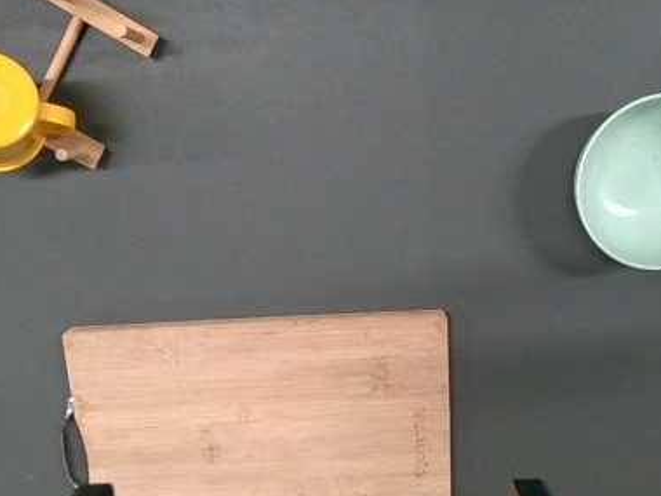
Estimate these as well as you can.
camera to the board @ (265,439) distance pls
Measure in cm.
The camera is separated from the board @ (265,439) by 59.4 cm.
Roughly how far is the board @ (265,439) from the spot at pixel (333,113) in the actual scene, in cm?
Measured in 3D, the distance from the board @ (265,439) to the spot at pixel (333,113) is 28.7 cm.
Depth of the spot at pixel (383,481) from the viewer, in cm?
The spot at pixel (383,481) appears at a camera distance of 59.8 cm.
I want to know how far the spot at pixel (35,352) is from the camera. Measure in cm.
Measured from the camera, the spot at pixel (35,352) is 60.1 cm away.
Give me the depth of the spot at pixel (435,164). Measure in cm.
The spot at pixel (435,164) sits 55.7 cm from the camera.
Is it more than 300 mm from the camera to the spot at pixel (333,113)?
yes
